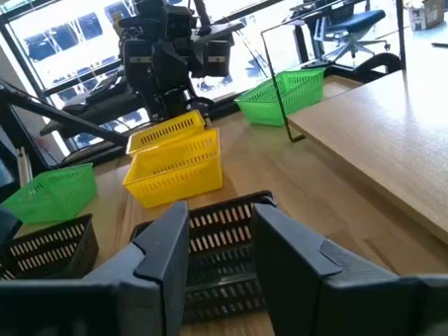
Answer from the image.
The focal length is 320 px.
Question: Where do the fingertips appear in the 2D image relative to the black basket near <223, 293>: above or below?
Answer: above

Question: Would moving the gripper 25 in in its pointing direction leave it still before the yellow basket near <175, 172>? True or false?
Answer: false

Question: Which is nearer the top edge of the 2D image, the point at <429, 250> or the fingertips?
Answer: the fingertips

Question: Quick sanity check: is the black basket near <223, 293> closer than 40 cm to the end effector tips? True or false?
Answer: true

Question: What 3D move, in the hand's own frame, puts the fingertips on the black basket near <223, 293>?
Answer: right by 0.6 in; down by 5.7 in; forward by 4.6 in

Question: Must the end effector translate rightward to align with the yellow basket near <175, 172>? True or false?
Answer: false

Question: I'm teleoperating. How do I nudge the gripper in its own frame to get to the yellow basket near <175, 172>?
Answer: left by 1.3 in; down by 4.8 in; forward by 12.8 in

